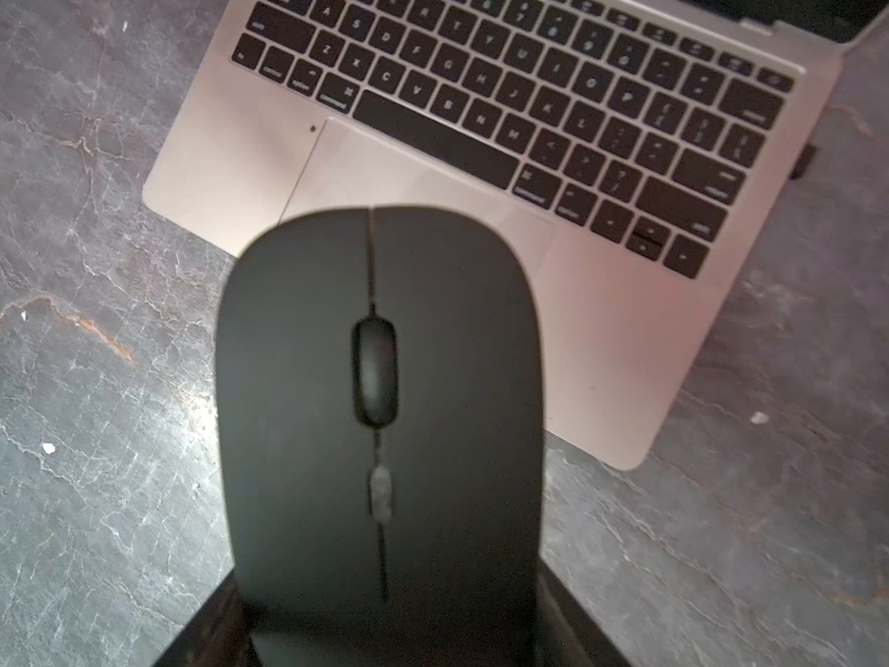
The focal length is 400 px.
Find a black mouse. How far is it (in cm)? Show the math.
Location: (421, 540)
Opposite edges: (222, 466), (542, 455)
Span in pixels = √((542 - 222)² + (466 - 455)²) = 320 px
Real span ≈ 5.4 cm
Depth = focal length × real span / span in pixels = 400 × 5.4 / 320 = 6.8 cm
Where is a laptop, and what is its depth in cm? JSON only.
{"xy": [609, 126], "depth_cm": 20.3}
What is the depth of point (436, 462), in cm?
6.4
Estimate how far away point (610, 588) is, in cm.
20.5
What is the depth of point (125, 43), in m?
0.253
